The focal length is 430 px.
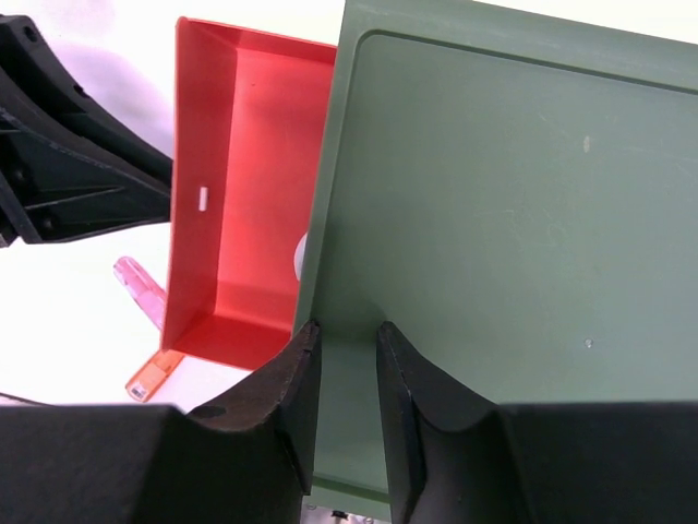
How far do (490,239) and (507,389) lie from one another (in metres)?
0.06

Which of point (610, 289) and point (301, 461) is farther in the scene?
point (610, 289)

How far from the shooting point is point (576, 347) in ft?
0.49

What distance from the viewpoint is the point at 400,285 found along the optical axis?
0.471ft

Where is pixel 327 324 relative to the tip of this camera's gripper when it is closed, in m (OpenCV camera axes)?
(-0.007, -0.002, -0.001)

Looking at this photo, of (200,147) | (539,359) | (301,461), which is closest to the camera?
(301,461)

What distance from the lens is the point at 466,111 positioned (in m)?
0.13

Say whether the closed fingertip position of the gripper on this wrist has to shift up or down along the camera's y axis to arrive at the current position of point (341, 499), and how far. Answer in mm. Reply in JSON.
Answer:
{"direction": "down", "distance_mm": 70}

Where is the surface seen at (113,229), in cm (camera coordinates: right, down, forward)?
(-14.3, -2.2, 25.0)

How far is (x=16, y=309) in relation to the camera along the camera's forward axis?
41.6cm

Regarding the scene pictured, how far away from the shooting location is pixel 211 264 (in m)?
0.30

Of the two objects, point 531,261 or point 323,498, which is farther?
point 323,498

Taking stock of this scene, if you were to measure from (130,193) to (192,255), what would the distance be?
2.09 inches

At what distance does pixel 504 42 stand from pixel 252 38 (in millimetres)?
170

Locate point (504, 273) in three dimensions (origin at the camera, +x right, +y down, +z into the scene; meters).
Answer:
(0.049, 0.002, 0.142)

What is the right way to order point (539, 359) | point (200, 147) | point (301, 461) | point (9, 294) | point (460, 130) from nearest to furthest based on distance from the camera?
point (301, 461) → point (460, 130) → point (539, 359) → point (200, 147) → point (9, 294)

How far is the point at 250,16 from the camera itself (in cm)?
32.3

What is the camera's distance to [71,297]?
406mm

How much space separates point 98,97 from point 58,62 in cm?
13.5

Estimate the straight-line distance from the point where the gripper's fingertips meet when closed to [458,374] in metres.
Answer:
0.04

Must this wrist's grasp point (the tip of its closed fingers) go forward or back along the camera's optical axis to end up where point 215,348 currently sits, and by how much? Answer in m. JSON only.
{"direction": "forward", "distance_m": 0.127}

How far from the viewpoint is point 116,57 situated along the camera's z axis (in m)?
0.34

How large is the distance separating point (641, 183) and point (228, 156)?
236 mm

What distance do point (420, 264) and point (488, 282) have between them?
0.02 m

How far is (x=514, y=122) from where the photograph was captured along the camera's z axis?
12.8cm

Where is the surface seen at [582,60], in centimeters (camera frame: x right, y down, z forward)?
(6.4, -5.9, 12.1)

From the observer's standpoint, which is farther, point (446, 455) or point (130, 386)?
point (130, 386)
